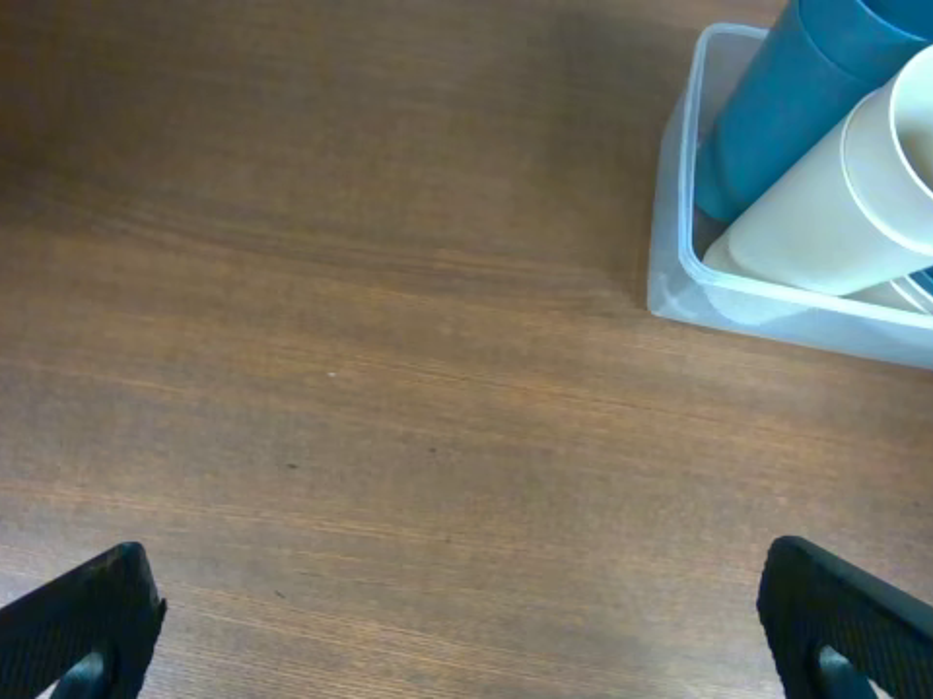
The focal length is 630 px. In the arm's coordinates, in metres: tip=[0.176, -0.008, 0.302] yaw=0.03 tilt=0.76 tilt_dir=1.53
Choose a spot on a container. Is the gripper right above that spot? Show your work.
Container: at (694, 294)
Where the gripper would land: (431, 554)
Error right in the image ≈ 0.160 m
Error up in the image ≈ 0.155 m
Image right, in the arm's axes = (cos(yaw), sin(yaw)) = (cos(0.03), sin(0.03)) = (1.000, 0.030)
Image up, in the arm's axes = (-sin(yaw), cos(yaw)) = (-0.030, 1.000)
Move = error right · image right + error up · image up = 0.160 · (1.000, 0.030) + 0.155 · (-0.030, 1.000) = (0.155, 0.160) m
Target = tip + move = (0.176, -0.008) + (0.155, 0.160) = (0.331, 0.152) m
Length of the move = √(0.155² + 0.160²) = 0.223 m
Lined up (within 0.02 m)? 0.223 ≥ 0.02, so no
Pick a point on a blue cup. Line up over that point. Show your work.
Blue cup: at (842, 41)
Where the gripper would land: (431, 554)
Error right in the image ≈ 0.189 m
Error up in the image ≈ 0.236 m
Image right, in the arm's axes = (cos(yaw), sin(yaw)) = (cos(0.03), sin(0.03)) = (1.000, 0.030)
Image up, in the arm's axes = (-sin(yaw), cos(yaw)) = (-0.030, 1.000)
Move = error right · image right + error up · image up = 0.189 · (1.000, 0.030) + 0.236 · (-0.030, 1.000) = (0.182, 0.242) m
Target = tip + move = (0.176, -0.008) + (0.182, 0.242) = (0.358, 0.234) m
Length of the move = √(0.182² + 0.242²) = 0.303 m
Lined up before the move (within 0.02 m)? 0.303 ≥ 0.02, so no
